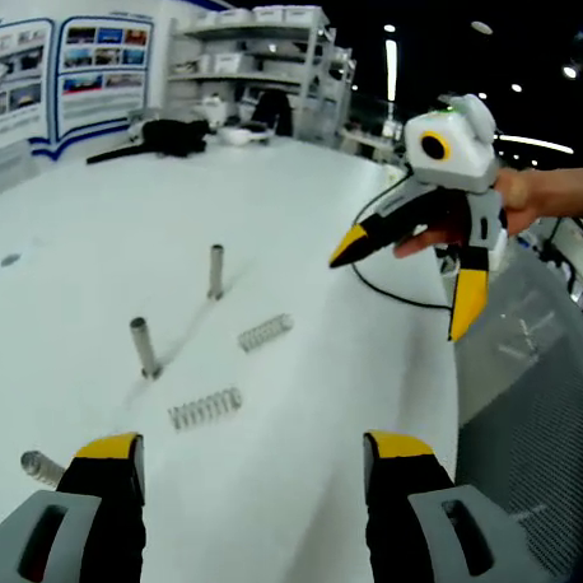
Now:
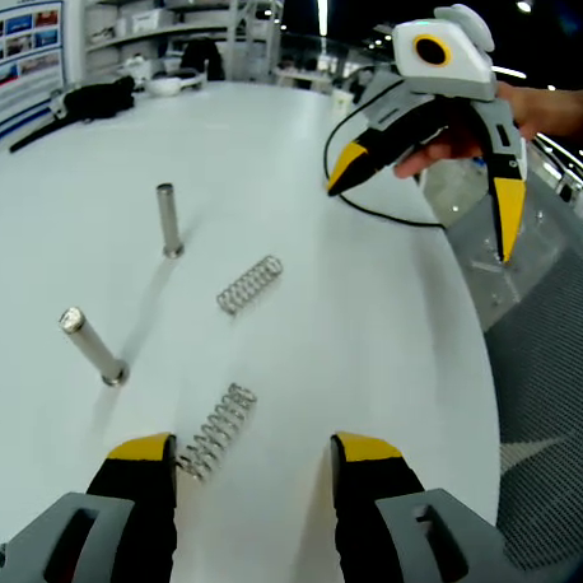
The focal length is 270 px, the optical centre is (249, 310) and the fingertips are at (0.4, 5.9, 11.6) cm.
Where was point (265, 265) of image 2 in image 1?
[280, 320]
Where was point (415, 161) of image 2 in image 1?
[411, 244]
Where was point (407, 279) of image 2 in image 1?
[395, 351]
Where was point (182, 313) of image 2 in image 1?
[211, 342]
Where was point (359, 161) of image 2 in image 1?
[358, 242]
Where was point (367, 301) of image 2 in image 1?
[353, 362]
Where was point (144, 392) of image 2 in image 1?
[169, 391]
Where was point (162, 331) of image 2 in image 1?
[193, 351]
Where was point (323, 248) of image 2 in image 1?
[330, 315]
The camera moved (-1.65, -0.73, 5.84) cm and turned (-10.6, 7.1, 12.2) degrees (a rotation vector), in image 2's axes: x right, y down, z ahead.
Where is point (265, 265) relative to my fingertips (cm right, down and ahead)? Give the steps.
Match in image 1: (280, 320)
Lens distortion: small
With the camera's turn undone = (280, 320) rotated by (10.6, -7.1, -12.2) degrees = (243, 267)
Parallax in x = 243 - 265 = -22 px
Pixels from centre = 243 - 249 = -6 px
Depth = (focal length * move right - pixels from centre * move ahead) / parallax = (270 * (-1.65) - (-6) * 5.84) / (-22) = (-445.5 - (-35.04)) / (-22) = -410.46 / (-22) = 18.7 cm
Right of the camera = (x - centre x) * depth / focal length = (265 - 249) * 18.7 / 270 = 1.1 cm
Down from the camera = (y - centre y) * depth / focal length = (265 - 310) * 18.7 / 270 = -3.1 cm
From the fingertips = (right, down, depth) - fingertips = (1.1, -3.1, 18.7) - (0.4, 5.9, 11.6) = (0.7, -9.0, 7.1) cm
Is that point where the fingertips would close? no
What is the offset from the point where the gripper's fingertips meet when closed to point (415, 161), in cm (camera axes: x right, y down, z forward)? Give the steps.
Match in image 1: (411, 244)
Lens distortion: too large to triangulate
Depth ≈ 16.5 cm
Right of the camera ≈ 13.6 cm
Down from the camera ≈ -12.2 cm
From the fingertips = (right, down, depth) - fingertips = (13.6, -12.2, 16.5) - (0.4, 5.9, 11.6) = (13.2, -18.1, 4.9) cm
Is that point where the fingertips would close? no
